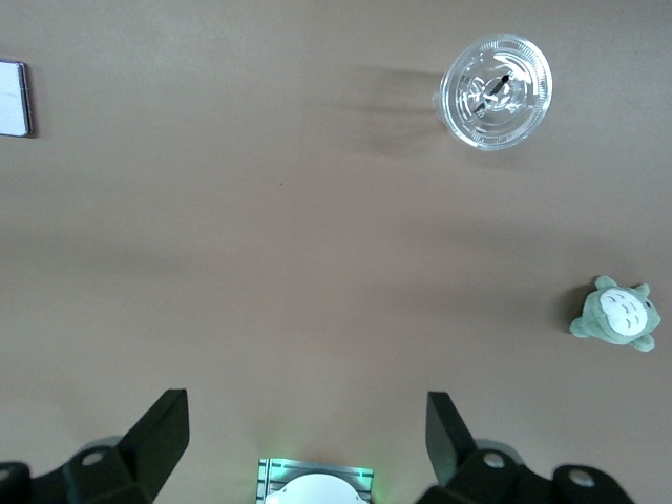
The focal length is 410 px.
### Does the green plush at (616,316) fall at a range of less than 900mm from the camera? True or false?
True

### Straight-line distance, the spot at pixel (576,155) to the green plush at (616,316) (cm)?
Approximately 21.4cm

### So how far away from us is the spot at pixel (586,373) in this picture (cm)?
Approximately 62.1cm

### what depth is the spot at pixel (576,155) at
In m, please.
Approximately 0.519m

